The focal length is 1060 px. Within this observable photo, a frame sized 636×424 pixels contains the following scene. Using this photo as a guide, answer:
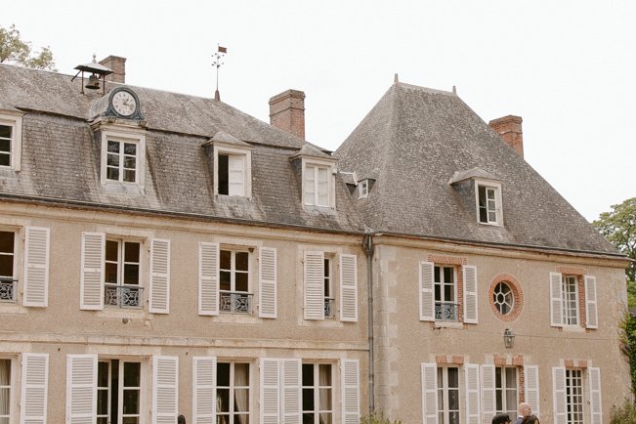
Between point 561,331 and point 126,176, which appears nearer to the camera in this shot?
point 126,176

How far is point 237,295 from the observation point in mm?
21851

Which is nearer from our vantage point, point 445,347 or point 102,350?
point 102,350

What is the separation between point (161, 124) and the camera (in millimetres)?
22679

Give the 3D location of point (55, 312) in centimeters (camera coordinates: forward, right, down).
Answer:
(1960, -480, 184)

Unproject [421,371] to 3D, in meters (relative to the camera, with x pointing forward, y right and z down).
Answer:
(23.40, 2.32, 3.57)

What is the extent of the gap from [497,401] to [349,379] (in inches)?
159

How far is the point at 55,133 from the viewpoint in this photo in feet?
68.5

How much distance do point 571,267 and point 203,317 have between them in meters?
10.0

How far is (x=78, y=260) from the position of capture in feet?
65.6

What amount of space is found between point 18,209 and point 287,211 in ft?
19.0

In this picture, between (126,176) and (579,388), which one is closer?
(126,176)

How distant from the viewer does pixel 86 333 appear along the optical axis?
19841mm

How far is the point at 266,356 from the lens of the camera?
21733 mm

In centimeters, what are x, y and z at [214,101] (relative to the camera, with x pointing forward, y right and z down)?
(2507, -241, -259)

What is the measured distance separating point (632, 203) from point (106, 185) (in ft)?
81.3

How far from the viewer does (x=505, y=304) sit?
25.1 metres

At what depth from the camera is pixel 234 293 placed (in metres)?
21.8

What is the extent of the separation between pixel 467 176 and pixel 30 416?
1187 cm

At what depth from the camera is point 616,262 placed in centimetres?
2692

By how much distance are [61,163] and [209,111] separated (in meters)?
4.69
